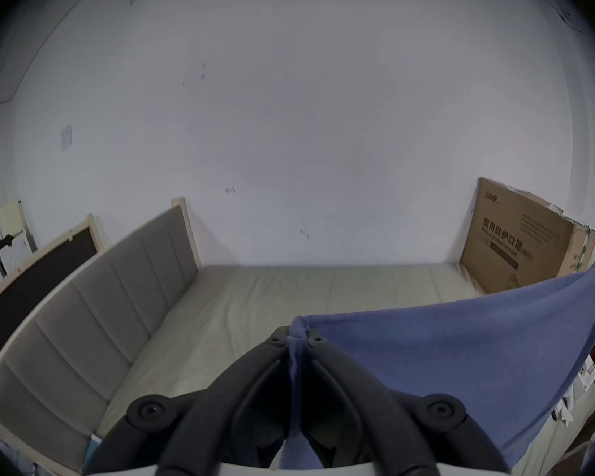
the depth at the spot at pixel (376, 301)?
0.749 m
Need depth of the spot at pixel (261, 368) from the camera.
0.070 m
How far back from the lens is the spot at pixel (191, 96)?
0.701 m
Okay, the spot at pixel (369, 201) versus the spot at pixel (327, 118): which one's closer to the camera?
the spot at pixel (327, 118)
